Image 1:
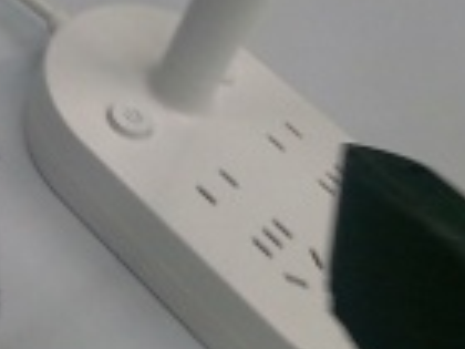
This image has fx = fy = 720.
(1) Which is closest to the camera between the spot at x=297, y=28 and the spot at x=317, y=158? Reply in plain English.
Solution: The spot at x=317, y=158, it seems.
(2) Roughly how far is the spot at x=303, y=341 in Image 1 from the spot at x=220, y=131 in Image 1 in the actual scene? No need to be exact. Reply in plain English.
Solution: Around 8 centimeters, point to point.
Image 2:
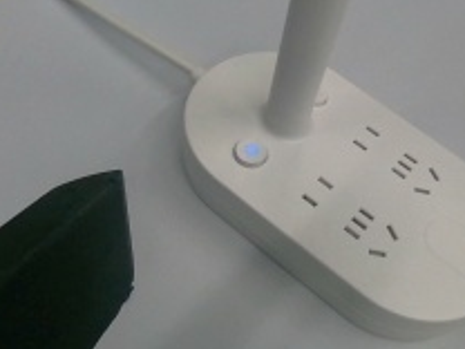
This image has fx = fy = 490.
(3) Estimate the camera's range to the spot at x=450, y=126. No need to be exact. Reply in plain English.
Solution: 29 centimeters or so.
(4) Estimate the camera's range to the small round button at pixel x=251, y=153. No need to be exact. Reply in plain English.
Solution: Approximately 23 centimeters.
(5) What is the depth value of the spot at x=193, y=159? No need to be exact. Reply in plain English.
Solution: Its depth is about 24 centimeters.
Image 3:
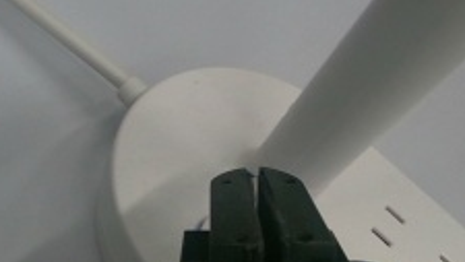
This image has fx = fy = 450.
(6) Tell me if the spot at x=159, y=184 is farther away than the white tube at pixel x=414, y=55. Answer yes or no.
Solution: Yes.
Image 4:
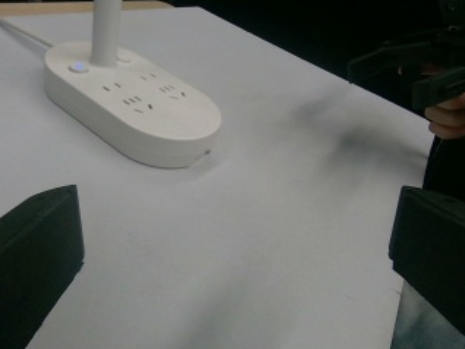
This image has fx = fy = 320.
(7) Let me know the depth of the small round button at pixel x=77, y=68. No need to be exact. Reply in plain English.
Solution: Somewhere near 26 centimeters.
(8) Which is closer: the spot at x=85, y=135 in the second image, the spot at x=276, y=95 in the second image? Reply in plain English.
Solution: Closer: the spot at x=276, y=95 in the second image
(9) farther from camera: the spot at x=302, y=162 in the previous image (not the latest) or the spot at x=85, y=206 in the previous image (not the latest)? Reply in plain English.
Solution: Probably the spot at x=85, y=206 in the previous image (not the latest).
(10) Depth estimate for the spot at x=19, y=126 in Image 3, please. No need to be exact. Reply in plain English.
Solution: The spot at x=19, y=126 in Image 3 sits about 15 centimeters away.
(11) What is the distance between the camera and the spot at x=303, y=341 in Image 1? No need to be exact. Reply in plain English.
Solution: The camera is 22 centimeters from the spot at x=303, y=341 in Image 1.
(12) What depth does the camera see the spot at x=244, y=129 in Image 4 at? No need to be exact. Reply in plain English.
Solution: It's about 34 centimeters away.
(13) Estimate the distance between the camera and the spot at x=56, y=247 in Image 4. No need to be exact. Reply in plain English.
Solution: It's about 7 centimeters away.
